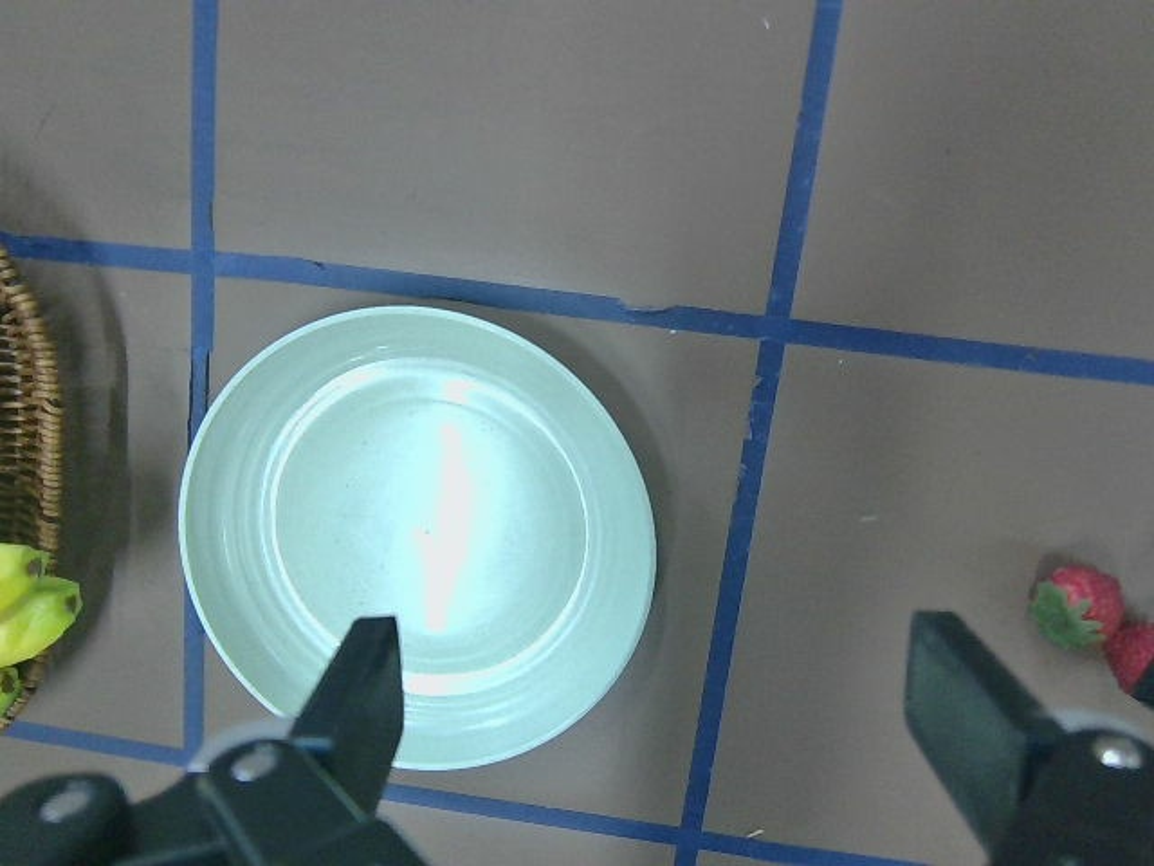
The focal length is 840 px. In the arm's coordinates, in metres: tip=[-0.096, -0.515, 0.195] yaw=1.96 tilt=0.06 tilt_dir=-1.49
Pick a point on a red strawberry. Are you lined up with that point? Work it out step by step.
Red strawberry: at (1075, 605)
Where the gripper would land: (655, 434)
Offset right in the image: about 0.163 m
Offset up in the image: about -0.062 m
Image right, in the arm's axes = (cos(yaw), sin(yaw)) = (cos(1.96), sin(1.96)) = (-0.379, 0.925)
Image up, in the arm's axes = (-sin(yaw), cos(yaw)) = (-0.925, -0.379)
Move = offset right * image right + offset up * image up = 0.163 * (-0.379, 0.925) + (-0.062) * (-0.925, -0.379) = (-0.004, 0.174) m
Target = tip + move = (-0.096, -0.515) + (-0.004, 0.174) = (-0.100, -0.341) m
Length of the move = sqrt((-0.004)^2 + 0.174^2) = 0.174 m
Lined up (within 0.02 m)? 0.174 >= 0.02, so no
